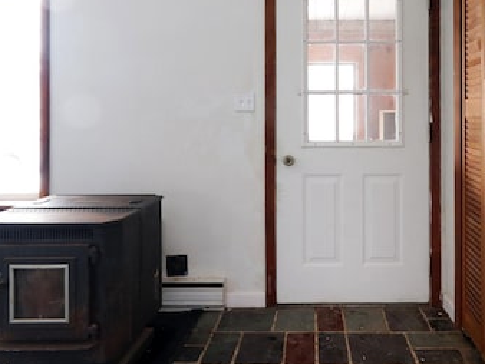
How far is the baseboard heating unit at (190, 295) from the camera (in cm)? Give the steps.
Opposite edges: (162, 294), (226, 292)
Real size ~ 38.5 cm
Size in the image = sqrt((226 - 162)**2 + (294 - 292)**2) = 64 px
Focal length ~ 490 px
Depth = focal length * real size / size in the image = 490 * 38.5 / 64 = 294.8 cm
